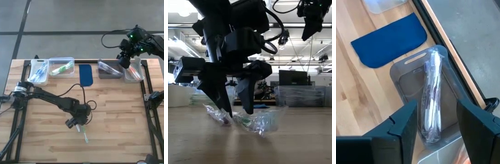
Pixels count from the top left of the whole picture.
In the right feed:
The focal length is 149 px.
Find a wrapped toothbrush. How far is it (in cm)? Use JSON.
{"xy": [431, 91], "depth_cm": 33.9}
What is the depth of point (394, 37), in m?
0.413
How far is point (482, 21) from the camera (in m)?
1.432
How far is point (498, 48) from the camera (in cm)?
138.1
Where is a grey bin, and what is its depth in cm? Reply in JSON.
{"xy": [406, 82], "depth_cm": 38.7}
